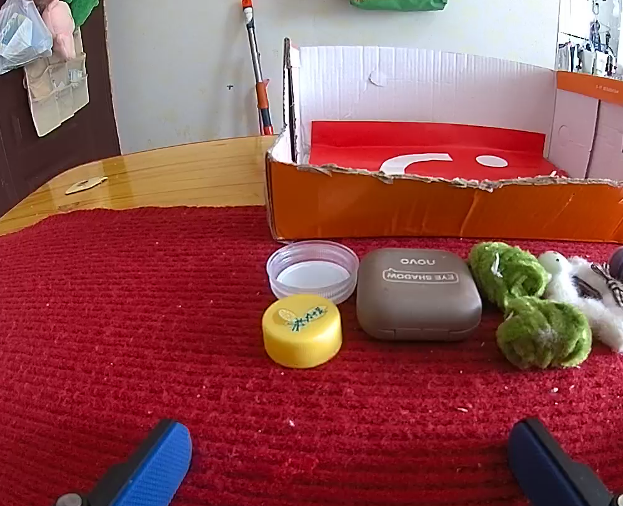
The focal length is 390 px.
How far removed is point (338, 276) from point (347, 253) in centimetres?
1.2

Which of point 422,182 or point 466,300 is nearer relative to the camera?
point 466,300

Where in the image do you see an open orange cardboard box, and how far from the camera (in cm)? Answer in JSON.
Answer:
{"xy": [473, 210], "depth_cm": 18.9}

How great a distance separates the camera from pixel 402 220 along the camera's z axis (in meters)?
0.202

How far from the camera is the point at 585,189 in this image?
0.542 ft

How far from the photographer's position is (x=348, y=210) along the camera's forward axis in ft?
0.657

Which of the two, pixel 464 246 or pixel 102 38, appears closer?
pixel 464 246

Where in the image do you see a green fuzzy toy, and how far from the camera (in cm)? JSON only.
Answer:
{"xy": [529, 304], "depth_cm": 12.2}

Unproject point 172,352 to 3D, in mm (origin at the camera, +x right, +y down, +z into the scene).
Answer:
(-57, 38, 145)

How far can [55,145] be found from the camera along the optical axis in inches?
43.42

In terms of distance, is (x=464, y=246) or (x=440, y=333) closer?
(x=440, y=333)

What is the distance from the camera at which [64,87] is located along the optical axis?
1.031 metres

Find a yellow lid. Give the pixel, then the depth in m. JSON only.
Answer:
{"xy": [302, 329], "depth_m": 0.133}

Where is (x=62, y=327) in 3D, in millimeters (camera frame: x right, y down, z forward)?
(-130, 32, 165)

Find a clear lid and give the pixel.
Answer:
(312, 272)

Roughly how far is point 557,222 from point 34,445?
280mm

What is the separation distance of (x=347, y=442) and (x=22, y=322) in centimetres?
19.3

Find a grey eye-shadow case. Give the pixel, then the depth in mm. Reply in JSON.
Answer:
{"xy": [418, 294], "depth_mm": 140}

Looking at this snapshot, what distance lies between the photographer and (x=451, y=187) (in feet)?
0.571

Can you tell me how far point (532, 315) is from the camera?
0.118 meters

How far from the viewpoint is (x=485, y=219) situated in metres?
0.196

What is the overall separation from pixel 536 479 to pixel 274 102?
1.438m
